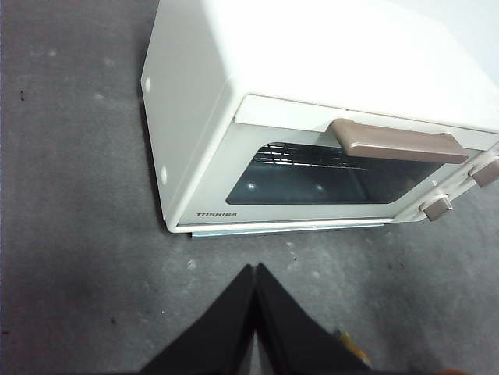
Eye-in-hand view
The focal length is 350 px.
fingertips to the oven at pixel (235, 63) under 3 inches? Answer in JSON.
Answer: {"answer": false}
